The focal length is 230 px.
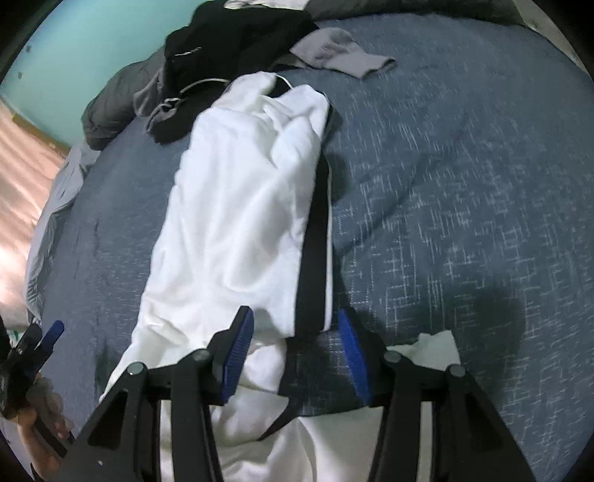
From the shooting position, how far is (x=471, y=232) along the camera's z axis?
0.122 m

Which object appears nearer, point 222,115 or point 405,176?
point 405,176

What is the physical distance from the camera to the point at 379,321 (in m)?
0.131

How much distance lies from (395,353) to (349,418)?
0.208ft

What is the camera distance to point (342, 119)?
0.661 ft

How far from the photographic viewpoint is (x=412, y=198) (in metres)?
0.147

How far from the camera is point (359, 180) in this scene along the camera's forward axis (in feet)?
0.554

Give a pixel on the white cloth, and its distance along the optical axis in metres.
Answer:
[238, 208], 0.143 metres

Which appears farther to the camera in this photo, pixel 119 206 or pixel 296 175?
pixel 119 206

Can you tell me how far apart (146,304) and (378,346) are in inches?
7.09

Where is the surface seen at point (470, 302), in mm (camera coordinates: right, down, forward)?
(107, 29, 110)

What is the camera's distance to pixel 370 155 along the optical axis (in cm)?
17.3

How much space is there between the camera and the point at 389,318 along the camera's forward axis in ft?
0.424

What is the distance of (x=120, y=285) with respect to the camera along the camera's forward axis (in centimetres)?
25.4

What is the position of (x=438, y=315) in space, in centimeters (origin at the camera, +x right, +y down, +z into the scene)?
(8.5, 3.6, 11.8)

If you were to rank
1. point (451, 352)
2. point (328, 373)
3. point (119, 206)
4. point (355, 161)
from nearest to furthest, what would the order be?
point (451, 352), point (328, 373), point (355, 161), point (119, 206)

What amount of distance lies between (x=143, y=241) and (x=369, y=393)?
1.027ft

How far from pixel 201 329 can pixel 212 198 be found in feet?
0.307
